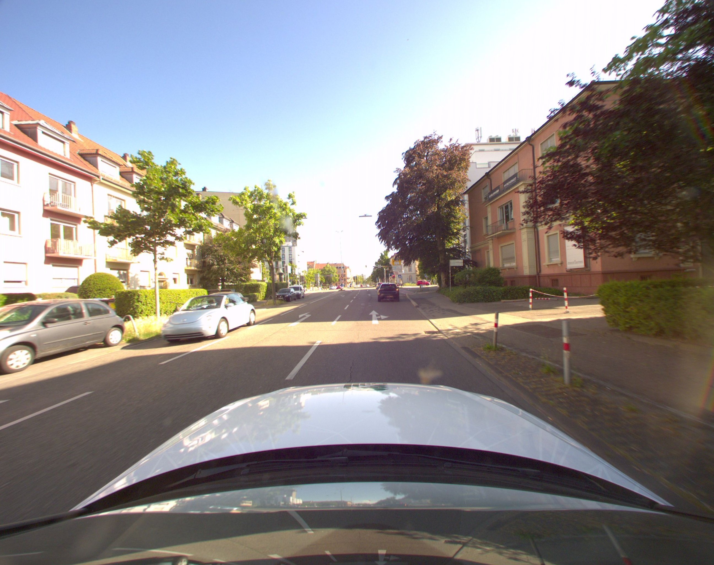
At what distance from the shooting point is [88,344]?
7.47m

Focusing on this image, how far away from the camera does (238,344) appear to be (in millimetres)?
7381

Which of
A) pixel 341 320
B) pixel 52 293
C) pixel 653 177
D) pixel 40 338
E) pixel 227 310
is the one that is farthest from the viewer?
pixel 52 293

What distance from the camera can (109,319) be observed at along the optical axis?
8145 mm

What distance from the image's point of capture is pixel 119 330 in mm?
8348

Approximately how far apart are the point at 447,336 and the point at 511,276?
1742 cm

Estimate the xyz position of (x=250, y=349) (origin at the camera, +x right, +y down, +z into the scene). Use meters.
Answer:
(-2.71, 1.65, 6.48)

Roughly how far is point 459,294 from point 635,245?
1134 cm

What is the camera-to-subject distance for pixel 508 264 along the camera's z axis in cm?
2284

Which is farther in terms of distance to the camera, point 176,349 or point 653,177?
point 176,349

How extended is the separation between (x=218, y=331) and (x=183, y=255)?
90.0 feet

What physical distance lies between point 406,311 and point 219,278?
26.9 meters

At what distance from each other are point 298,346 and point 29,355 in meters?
5.95

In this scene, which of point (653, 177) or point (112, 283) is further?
point (112, 283)

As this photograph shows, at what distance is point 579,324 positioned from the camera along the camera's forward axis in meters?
7.48

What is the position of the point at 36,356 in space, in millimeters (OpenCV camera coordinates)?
(-7619, 1729, 6247)

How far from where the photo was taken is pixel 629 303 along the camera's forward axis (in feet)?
18.9

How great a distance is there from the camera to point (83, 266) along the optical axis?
63.3 ft

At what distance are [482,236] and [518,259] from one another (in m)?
7.65

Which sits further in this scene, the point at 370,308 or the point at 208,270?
the point at 208,270

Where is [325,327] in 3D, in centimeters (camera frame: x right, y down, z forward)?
(-129, 164, 953)

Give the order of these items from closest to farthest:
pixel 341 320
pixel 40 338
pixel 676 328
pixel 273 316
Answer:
pixel 676 328, pixel 40 338, pixel 341 320, pixel 273 316

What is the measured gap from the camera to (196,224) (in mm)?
11090
